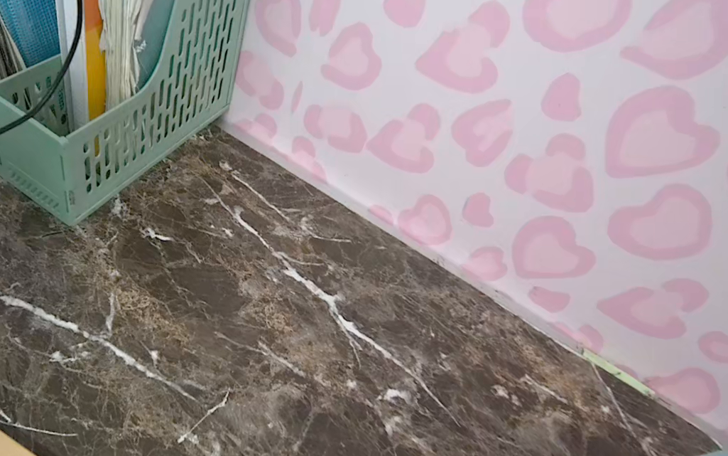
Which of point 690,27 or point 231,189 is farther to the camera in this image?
point 231,189

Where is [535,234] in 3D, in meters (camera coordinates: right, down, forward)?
(0.163, 0.009, 0.527)

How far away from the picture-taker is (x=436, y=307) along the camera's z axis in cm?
49.6

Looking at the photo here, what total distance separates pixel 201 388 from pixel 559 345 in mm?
364

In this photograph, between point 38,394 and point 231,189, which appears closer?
point 38,394

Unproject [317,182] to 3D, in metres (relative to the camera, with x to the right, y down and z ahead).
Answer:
(-0.059, -0.048, 0.563)

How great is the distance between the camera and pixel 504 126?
48.5 cm

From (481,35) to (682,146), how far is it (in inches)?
6.97

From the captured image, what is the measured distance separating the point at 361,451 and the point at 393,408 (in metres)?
0.048

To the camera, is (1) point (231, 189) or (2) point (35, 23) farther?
(1) point (231, 189)

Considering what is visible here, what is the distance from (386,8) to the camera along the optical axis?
46.8 cm

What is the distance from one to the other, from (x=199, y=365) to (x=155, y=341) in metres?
0.040

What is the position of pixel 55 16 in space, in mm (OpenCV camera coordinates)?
(-268, -173, 383)

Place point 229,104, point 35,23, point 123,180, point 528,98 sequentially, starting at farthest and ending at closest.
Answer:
1. point 229,104
2. point 528,98
3. point 123,180
4. point 35,23

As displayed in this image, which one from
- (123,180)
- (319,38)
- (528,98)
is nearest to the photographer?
(123,180)

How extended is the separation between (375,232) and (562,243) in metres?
0.180

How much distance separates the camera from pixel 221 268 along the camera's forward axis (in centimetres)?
42.1

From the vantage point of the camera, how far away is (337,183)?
0.580 m

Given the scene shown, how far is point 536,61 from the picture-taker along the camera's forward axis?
17.79 inches

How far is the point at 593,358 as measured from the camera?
555 mm

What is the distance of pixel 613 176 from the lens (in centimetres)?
47.6

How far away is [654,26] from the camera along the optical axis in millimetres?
417

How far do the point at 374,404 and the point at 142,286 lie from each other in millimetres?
216
